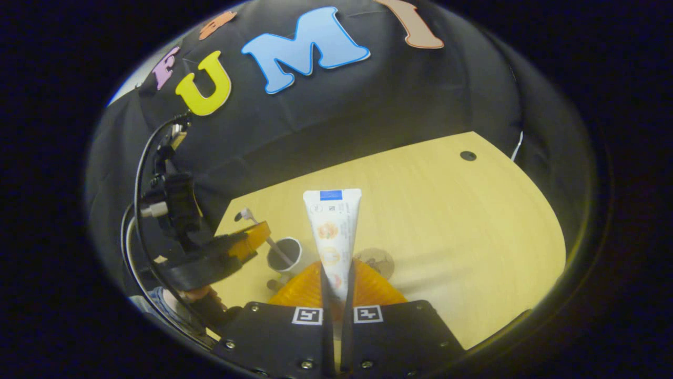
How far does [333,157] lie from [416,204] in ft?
1.143

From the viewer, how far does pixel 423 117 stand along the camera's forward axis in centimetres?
41.6

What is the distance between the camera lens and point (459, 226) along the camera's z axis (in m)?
0.274

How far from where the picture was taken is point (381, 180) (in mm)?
456

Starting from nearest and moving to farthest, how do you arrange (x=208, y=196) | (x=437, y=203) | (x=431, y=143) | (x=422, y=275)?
1. (x=422, y=275)
2. (x=437, y=203)
3. (x=431, y=143)
4. (x=208, y=196)

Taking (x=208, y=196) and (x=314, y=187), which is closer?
(x=314, y=187)

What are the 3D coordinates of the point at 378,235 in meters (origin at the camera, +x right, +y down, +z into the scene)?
(0.096, 0.067, 0.343)

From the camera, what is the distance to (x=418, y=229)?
0.314 m

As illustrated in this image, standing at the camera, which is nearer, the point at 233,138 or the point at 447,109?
the point at 447,109

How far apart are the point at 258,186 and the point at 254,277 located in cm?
49.2

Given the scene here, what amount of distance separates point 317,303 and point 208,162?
827mm

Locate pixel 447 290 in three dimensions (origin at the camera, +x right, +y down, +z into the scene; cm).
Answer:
(19.3, 16.1, 20.7)

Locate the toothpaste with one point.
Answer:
(333, 231)

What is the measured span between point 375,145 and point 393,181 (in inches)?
7.09

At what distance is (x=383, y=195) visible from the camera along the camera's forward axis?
418 millimetres

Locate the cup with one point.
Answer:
(284, 255)

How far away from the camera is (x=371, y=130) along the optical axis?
1.588 feet

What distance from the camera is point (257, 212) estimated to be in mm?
589

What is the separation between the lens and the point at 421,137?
18.89 inches
